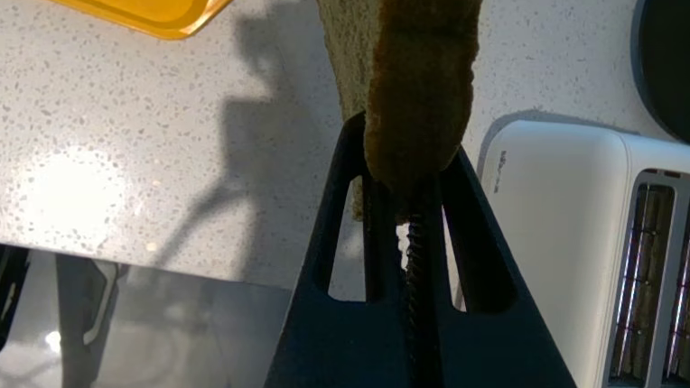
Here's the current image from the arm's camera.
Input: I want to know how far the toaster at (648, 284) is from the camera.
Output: 0.368 meters
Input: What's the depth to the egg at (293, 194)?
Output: not in frame
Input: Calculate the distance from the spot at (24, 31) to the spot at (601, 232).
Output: 0.397 meters
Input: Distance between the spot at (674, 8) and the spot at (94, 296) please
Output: 1.070 meters
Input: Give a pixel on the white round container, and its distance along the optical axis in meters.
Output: no white round container in view
